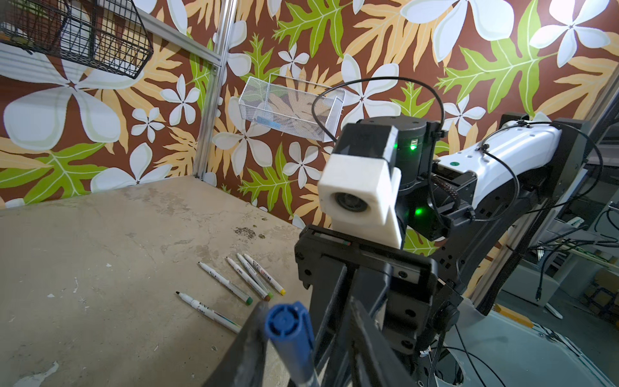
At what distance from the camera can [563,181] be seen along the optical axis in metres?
0.310

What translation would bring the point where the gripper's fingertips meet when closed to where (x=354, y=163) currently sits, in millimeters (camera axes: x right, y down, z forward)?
(24, -64, 16)

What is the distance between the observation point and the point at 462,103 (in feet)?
1.861

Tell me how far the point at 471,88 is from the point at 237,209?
2.341ft

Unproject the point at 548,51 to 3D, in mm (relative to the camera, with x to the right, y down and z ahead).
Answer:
(554, -301, 501)

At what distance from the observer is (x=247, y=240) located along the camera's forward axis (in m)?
0.550

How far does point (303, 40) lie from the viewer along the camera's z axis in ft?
2.152

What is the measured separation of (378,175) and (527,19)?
0.716 m

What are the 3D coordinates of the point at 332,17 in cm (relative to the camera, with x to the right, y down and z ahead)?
(6.9, -46.3, 62.0)

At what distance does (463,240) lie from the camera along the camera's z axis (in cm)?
34.8

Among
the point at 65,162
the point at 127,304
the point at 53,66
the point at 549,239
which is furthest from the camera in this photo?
the point at 549,239

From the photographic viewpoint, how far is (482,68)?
0.541 meters

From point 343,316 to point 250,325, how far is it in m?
0.072

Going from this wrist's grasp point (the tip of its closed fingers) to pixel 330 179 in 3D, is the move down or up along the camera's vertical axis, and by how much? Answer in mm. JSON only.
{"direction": "up", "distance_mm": 57}

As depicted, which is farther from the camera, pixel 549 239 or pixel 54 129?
pixel 549 239

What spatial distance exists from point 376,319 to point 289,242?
19.30 inches

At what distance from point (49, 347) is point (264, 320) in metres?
0.337

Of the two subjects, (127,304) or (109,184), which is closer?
(127,304)

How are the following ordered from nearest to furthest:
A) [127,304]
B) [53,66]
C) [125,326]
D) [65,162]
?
[125,326] < [127,304] < [53,66] < [65,162]

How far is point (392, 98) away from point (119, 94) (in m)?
0.697

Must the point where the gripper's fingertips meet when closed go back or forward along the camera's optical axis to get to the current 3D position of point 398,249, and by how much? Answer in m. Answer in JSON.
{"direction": "forward", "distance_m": 0.063}

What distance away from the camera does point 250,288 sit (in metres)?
0.415

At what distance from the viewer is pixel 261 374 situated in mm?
82

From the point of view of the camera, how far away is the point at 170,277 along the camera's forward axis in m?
0.376

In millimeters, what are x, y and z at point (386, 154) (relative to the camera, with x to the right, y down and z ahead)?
(38, -17, 105)

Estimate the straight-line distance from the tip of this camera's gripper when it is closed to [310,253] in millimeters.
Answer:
75

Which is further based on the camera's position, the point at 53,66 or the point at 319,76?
the point at 319,76
